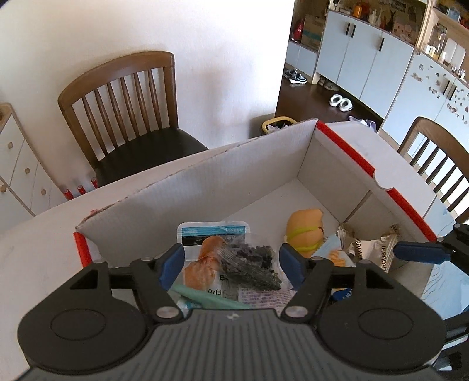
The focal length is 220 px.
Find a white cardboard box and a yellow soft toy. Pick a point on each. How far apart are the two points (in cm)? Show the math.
White cardboard box: at (256, 181), depth: about 25.8 cm
Yellow soft toy: at (305, 233), depth: about 22.1 cm
Gap in the image plane: about 7.4 cm
Depth gap = 25.8 - 22.1 = 3.7 cm
Distance = sqrt(gap in the image plane^2 + depth gap^2) = sqrt(7.4^2 + 3.7^2) = 8.3 cm
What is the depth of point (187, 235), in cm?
18.7
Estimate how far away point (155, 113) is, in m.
0.841
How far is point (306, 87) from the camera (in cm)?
219.7
